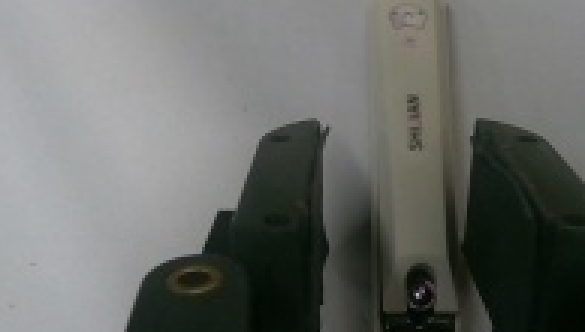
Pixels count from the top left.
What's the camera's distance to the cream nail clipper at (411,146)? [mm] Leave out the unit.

98

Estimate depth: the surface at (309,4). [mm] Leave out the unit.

138

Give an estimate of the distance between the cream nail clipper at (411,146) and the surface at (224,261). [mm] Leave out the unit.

38

